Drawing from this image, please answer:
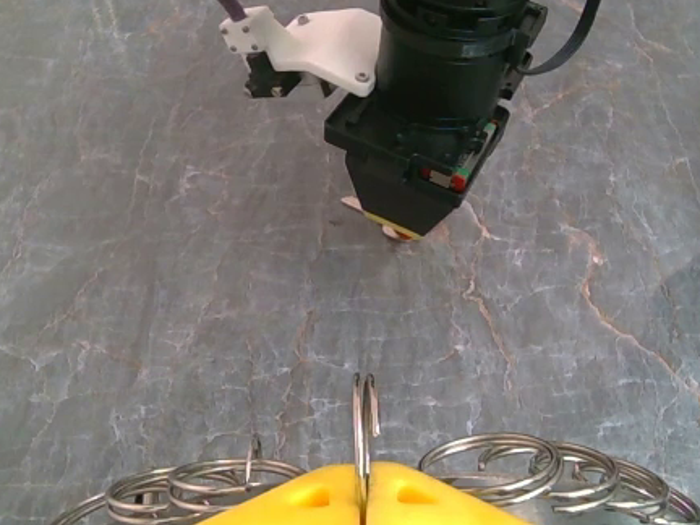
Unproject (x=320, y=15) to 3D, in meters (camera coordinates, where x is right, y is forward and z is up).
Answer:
(-0.015, 0.310, 0.121)

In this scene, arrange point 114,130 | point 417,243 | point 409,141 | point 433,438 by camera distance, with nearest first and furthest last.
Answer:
point 409,141, point 433,438, point 417,243, point 114,130

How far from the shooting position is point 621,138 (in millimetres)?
438

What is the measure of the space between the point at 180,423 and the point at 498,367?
0.160 metres

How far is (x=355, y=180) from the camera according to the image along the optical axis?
0.316 meters

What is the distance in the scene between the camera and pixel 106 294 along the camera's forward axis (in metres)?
0.352

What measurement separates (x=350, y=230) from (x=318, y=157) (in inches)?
2.68

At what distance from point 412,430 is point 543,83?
0.298m

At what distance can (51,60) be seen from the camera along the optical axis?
0.489 metres

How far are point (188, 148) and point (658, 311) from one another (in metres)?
0.307

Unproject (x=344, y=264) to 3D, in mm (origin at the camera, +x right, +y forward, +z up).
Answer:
(-3, 366, -1)

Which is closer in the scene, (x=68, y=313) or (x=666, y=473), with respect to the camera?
(x=666, y=473)

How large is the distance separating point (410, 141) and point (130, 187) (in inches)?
8.27

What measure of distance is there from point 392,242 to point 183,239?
12.4 centimetres

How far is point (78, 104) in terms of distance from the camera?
455 millimetres

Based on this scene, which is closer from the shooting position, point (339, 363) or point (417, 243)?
point (339, 363)

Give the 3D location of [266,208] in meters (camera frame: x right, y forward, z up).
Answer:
(-0.051, 0.394, 0.034)

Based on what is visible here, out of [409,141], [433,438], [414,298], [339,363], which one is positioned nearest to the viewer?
[409,141]

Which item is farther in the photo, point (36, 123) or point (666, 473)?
point (36, 123)

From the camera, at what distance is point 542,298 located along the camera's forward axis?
0.352 meters

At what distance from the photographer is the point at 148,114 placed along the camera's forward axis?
44.9 centimetres

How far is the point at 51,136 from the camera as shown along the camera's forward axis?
17.06 inches

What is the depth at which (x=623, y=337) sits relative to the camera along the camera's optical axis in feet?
1.107
